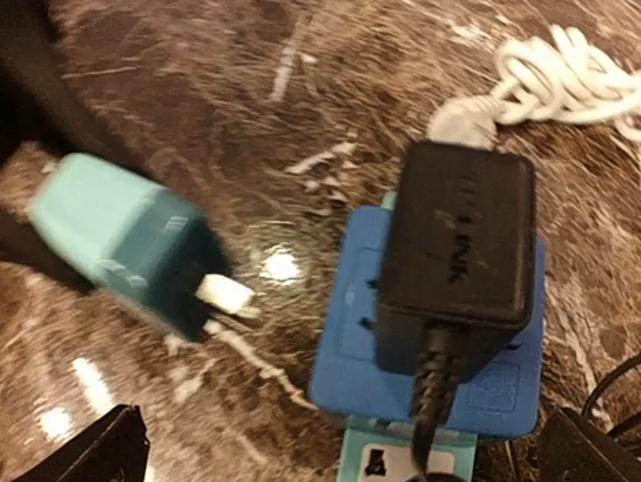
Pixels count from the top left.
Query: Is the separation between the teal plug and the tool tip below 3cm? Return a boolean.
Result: False
